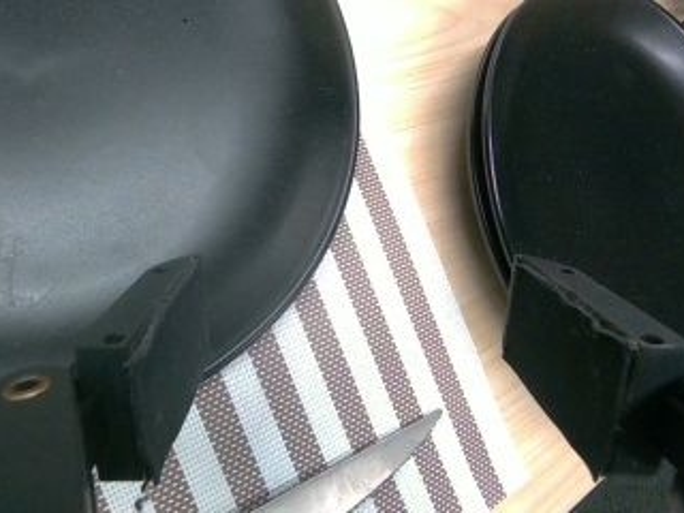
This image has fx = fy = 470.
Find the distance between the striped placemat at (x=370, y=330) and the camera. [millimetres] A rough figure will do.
185

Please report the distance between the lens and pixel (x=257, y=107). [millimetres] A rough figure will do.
164

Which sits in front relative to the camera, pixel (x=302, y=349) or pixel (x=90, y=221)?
pixel (x=90, y=221)

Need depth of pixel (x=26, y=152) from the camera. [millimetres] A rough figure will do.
131

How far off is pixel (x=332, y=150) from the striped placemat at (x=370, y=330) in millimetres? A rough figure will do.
71

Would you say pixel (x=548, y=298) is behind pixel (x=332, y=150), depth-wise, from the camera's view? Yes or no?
no

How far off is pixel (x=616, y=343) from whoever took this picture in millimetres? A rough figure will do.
72

